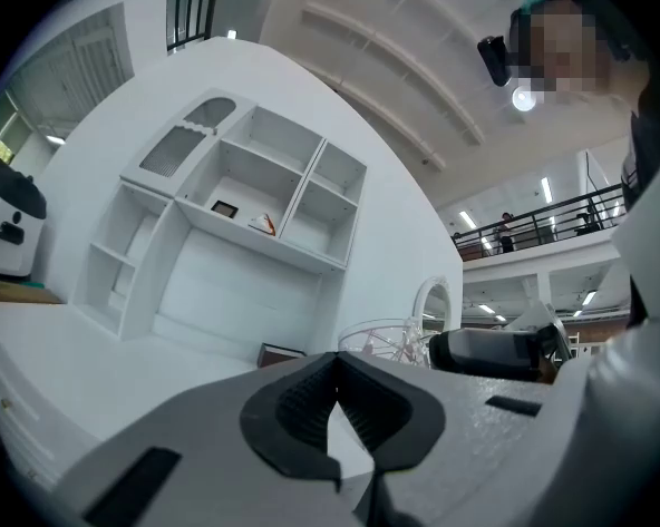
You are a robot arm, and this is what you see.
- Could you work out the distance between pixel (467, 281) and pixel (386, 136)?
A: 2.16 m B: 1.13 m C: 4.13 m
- C
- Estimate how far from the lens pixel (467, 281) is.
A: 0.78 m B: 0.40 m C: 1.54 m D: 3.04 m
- D
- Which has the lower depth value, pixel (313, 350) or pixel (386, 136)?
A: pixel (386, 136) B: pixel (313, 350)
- B
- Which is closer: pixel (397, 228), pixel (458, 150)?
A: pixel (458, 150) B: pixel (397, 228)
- B
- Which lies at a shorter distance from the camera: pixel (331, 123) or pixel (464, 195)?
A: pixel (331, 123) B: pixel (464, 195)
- A
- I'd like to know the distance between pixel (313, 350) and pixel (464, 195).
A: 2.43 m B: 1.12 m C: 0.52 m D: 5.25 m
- D
